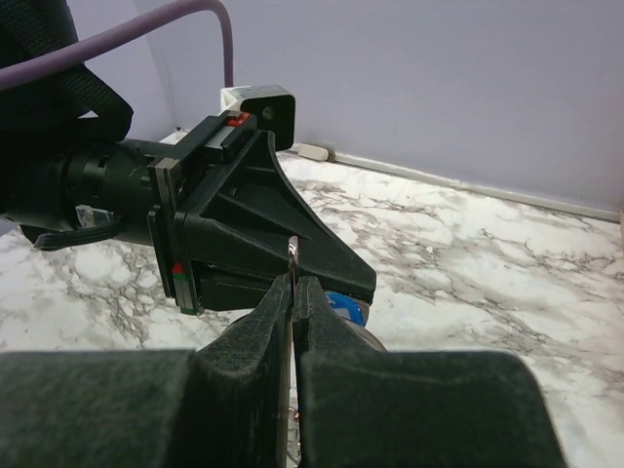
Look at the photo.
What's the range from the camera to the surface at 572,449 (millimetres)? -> About 299 mm
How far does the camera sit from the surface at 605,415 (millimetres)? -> About 316 mm
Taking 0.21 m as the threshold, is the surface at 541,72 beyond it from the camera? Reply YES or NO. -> YES
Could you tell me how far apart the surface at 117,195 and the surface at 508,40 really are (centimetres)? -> About 48.1 cm
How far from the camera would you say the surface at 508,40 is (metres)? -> About 0.458 m
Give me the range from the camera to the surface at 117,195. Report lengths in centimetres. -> About 18.1 cm
